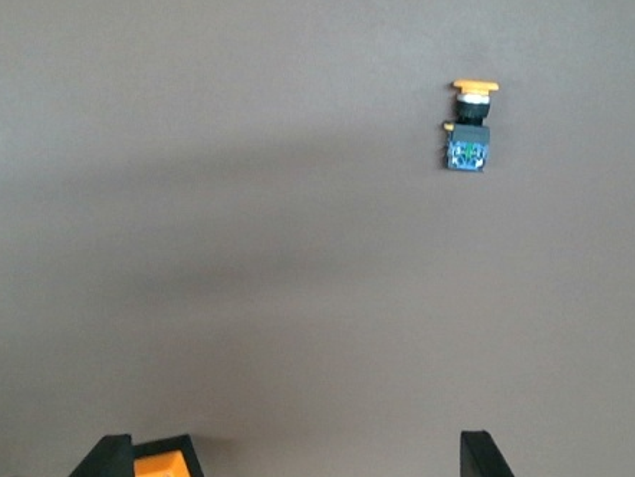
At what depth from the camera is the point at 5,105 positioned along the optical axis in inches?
20.68

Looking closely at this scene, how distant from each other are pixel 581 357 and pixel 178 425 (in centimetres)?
42.3

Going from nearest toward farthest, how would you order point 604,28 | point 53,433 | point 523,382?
1. point 604,28
2. point 523,382
3. point 53,433

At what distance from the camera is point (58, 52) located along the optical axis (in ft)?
1.675

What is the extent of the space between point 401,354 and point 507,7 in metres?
0.338

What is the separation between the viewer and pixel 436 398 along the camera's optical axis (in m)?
0.569

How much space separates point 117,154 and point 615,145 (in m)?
0.463

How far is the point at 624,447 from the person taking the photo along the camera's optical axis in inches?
22.42

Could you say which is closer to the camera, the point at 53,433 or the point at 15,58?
the point at 15,58

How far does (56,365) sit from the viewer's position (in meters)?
0.587

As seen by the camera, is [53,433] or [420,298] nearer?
[420,298]

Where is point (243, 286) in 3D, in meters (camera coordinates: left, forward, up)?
(0.073, 0.553, -0.048)

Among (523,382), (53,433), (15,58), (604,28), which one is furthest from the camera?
(53,433)

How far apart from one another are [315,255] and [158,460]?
262 mm

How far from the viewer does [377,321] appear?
55.3cm

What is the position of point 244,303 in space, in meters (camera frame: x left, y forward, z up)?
(0.072, 0.557, -0.065)

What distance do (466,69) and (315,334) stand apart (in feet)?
0.949

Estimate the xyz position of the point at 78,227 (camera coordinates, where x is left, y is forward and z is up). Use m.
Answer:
(0.234, 0.549, 0.010)

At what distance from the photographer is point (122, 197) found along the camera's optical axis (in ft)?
1.769

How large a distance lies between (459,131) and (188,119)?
0.245m

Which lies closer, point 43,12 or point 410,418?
point 43,12

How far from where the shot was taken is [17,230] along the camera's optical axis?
554 millimetres

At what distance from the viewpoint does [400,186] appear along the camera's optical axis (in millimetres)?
520
